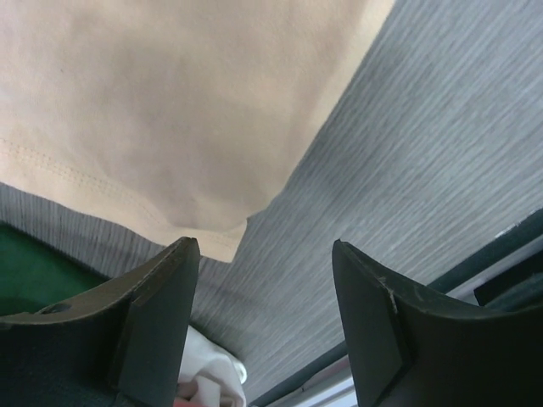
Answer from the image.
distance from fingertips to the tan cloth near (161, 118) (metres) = 0.07
